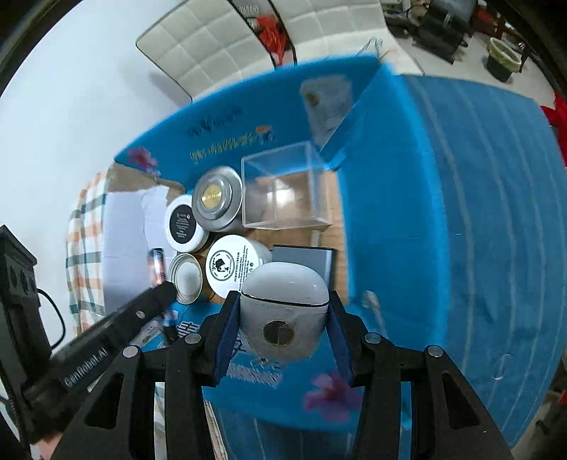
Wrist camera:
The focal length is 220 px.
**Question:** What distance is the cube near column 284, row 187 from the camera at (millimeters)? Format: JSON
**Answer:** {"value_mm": 252}

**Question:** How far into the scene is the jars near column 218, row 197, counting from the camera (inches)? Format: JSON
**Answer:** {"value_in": 8.9}

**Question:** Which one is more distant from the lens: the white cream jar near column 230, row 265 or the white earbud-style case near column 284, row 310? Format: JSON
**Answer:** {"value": "white cream jar"}

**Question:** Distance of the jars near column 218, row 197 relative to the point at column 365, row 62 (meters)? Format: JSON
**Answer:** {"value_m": 0.196}

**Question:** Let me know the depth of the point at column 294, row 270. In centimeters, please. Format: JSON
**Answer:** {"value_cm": 10.6}

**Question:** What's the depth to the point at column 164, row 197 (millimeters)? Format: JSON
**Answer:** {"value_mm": 297}

